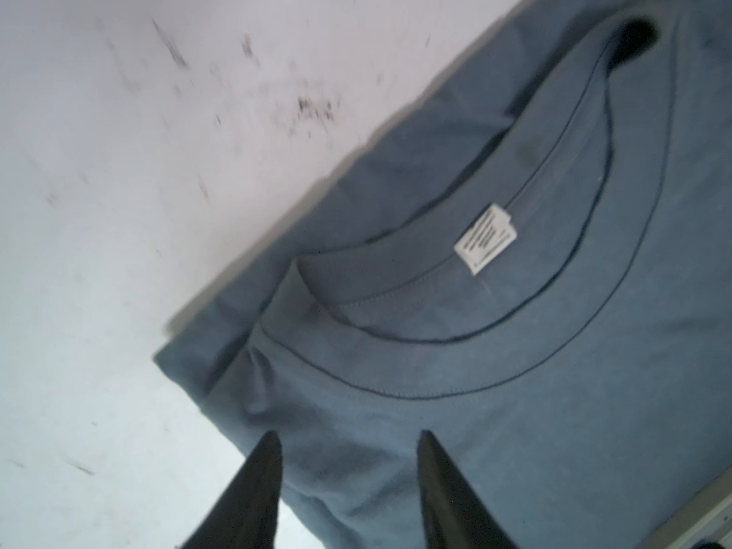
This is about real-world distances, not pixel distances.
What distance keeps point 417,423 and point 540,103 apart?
147 mm

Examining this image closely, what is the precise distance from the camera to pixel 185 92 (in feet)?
0.42

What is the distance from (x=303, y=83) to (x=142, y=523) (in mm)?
209

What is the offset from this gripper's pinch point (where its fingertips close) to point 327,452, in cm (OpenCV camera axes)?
(-1.3, 3.0, 5.2)

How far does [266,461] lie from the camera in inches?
3.08

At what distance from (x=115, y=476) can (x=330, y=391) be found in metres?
0.11

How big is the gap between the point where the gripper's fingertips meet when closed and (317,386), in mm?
50

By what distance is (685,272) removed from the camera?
158mm

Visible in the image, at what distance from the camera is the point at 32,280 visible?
0.416 feet

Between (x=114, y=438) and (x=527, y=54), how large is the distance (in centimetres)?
25.1

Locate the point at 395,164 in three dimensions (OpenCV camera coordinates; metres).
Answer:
(0.013, -0.046, 0.140)

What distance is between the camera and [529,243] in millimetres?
149

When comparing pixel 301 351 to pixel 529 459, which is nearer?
pixel 301 351

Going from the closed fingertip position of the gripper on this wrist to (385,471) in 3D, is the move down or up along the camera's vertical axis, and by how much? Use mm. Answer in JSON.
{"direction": "down", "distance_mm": 39}

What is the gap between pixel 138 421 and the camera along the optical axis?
0.14 metres

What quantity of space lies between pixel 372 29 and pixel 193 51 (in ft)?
0.26

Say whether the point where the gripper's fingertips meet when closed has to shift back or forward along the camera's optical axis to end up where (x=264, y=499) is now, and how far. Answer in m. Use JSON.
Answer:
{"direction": "back", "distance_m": 0.020}

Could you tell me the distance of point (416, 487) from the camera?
154 millimetres

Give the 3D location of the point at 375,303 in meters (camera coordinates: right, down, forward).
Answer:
(0.004, 0.012, 0.145)

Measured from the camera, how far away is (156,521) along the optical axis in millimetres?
145

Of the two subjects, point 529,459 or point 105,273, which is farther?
point 529,459

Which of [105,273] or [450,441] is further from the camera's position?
[450,441]

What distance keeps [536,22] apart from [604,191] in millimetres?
77

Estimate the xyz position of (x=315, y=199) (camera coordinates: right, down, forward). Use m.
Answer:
(-0.024, -0.032, 0.141)

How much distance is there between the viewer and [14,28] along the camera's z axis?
0.12 m
